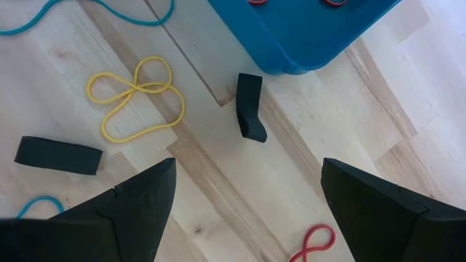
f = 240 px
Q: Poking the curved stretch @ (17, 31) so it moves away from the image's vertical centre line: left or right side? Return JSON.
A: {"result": "right"}
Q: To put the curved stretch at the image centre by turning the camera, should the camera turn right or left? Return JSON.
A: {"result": "left"}
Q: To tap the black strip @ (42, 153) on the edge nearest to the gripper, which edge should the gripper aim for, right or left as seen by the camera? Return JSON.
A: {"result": "right"}
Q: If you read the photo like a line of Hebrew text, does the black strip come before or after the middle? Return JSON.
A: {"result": "after"}
